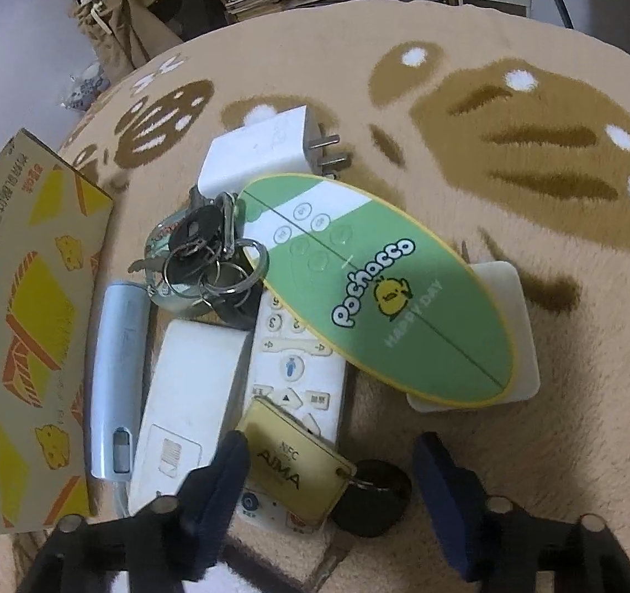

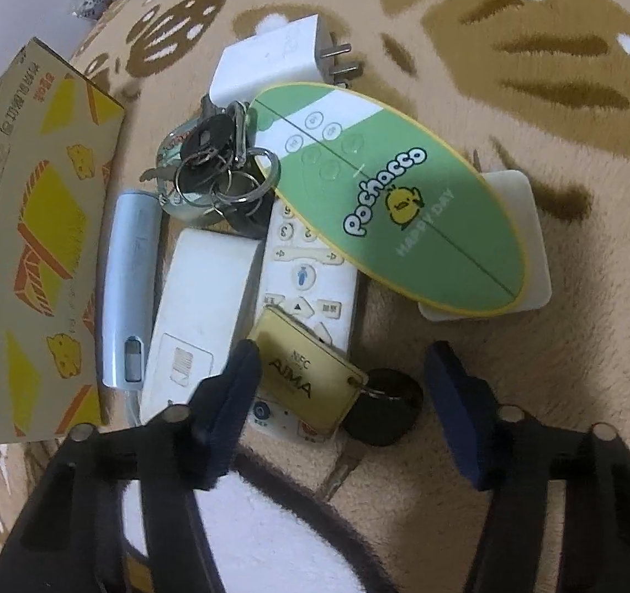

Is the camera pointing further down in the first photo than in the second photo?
no
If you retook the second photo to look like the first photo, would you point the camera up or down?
up
